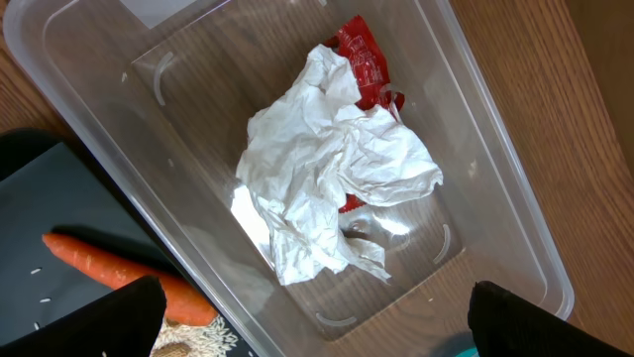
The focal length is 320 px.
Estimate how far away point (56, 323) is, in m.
0.064
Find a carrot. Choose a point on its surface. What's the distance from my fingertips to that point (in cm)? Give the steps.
Where the fingertips would meet: at (315, 293), depth ~ 9.5 cm
Carrot: at (111, 269), depth ~ 22.8 cm
Forward = object depth - fingertip depth = 22.8 - 9.5 = 13.3 cm
Right of the fingertips ~ -14.8 cm
Down from the fingertips ~ 3.0 cm
Distance = sqrt(forward**2 + right**2 + down**2) = sqrt(13.3**2 + (-14.8)**2 + 3.0**2) = 20.1 cm
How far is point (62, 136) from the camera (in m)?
0.229
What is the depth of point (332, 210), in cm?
22.8
